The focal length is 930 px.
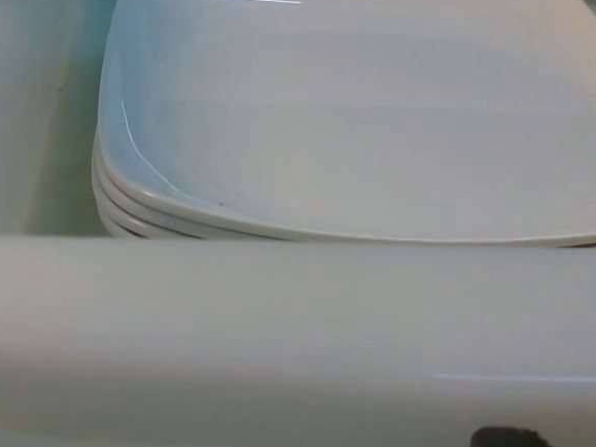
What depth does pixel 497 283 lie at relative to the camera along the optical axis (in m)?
0.129

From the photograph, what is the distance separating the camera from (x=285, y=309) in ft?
0.400

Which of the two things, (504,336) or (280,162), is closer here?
(504,336)

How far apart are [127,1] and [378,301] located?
359 mm

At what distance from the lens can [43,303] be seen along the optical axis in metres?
0.120

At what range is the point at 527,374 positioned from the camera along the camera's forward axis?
0.116 meters

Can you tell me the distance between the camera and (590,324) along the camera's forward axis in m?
0.124

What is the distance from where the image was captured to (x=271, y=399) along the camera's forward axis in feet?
0.379

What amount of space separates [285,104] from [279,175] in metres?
0.062

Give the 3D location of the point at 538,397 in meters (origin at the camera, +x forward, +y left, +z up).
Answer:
(0.115, -0.029, -0.021)

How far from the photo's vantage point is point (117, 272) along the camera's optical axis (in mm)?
126

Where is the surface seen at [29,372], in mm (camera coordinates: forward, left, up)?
(115, 34, -19)

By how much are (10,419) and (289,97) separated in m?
0.308

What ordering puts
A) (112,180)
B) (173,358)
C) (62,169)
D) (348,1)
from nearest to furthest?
1. (173,358)
2. (112,180)
3. (62,169)
4. (348,1)

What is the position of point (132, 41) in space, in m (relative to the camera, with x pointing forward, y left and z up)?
(0.428, 0.077, 0.084)

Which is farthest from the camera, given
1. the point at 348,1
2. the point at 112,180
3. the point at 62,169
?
the point at 348,1

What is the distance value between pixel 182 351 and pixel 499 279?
0.148 feet

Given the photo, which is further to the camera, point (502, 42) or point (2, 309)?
point (502, 42)

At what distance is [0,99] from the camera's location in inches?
13.68

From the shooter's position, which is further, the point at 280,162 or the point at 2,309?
the point at 280,162

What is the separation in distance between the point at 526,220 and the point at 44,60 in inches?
9.04

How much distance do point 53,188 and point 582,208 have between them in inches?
8.38

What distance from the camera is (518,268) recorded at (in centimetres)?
13.2
